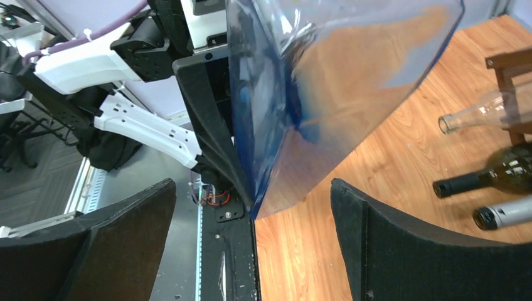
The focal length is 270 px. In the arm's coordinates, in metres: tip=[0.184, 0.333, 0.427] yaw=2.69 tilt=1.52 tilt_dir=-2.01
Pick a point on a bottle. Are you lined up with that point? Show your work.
Bottle: pixel (486, 113)
Where the gripper would land if lowered straight down: (327, 297)
Offset right in the picture ≈ 0.274 m
Offset up in the picture ≈ 0.202 m
Picture right, in the arm's axes = (cos(yaw), sin(yaw)) = (cos(2.69), sin(2.69)) = (-0.900, 0.436)
Picture up, in the arm's axes = (-sin(yaw), cos(yaw)) = (-0.436, -0.900)
Move = offset right × picture right + offset up × picture up = 0.274 × (-0.900, 0.436) + 0.202 × (-0.436, -0.900) = (-0.335, -0.062) m
Target = tip + move = (0.184, 0.333) + (-0.335, -0.062) = (-0.151, 0.271) m
Distance to move = √((-0.335)² + (-0.062)²) = 0.341 m
Lined up (within 0.02 m)? 0.341 ≥ 0.02, so no
